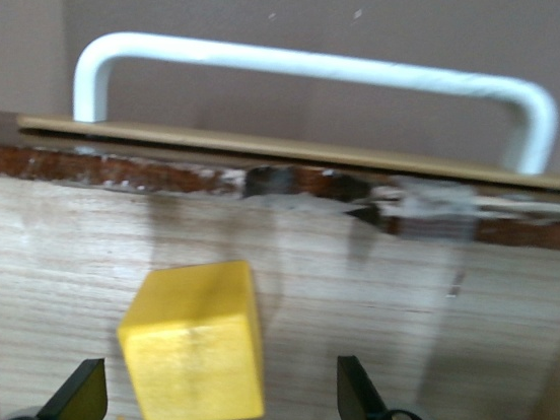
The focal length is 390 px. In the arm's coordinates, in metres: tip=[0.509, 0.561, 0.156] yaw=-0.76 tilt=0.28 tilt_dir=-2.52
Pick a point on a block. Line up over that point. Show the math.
Block: at (193, 344)
Going straight down, the gripper lands at: (222, 363)
Gap right in the picture ≈ -0.008 m
Gap up in the picture ≈ 0.021 m
Picture right, in the arm's axes = (cos(yaw), sin(yaw)) = (cos(-0.76), sin(-0.76)) = (0.725, -0.689)
Picture up, in the arm's axes = (-sin(yaw), cos(yaw)) = (0.689, 0.725)
Move = gap right × picture right + gap up × picture up = -0.008 × (0.725, -0.689) + 0.021 × (0.689, 0.725) = (0.009, 0.021) m
Target = tip + move = (0.509, 0.561) + (0.009, 0.021) = (0.518, 0.582) m
Length of the move = √(0.009² + 0.021²) = 0.023 m
Lined up before moving (within 0.02 m)? 0.023 ≥ 0.02, so no
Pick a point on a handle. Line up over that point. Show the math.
Handle: at (316, 67)
Going straight down, the gripper lands at: (222, 363)
Gap right in the picture ≈ 0.034 m
Gap up in the picture ≈ 0.115 m
Picture right, in the arm's axes = (cos(yaw), sin(yaw)) = (cos(-0.76), sin(-0.76)) = (0.725, -0.689)
Picture up, in the arm's axes = (-sin(yaw), cos(yaw)) = (0.689, 0.725)
Move = gap right × picture right + gap up × picture up = 0.034 × (0.725, -0.689) + 0.115 × (0.689, 0.725) = (0.104, 0.060) m
Target = tip + move = (0.509, 0.561) + (0.104, 0.060) = (0.613, 0.621) m
Length of the move = √(0.104² + 0.060²) = 0.120 m
Lined up before moving (within 0.02 m)? 0.120 ≥ 0.02, so no
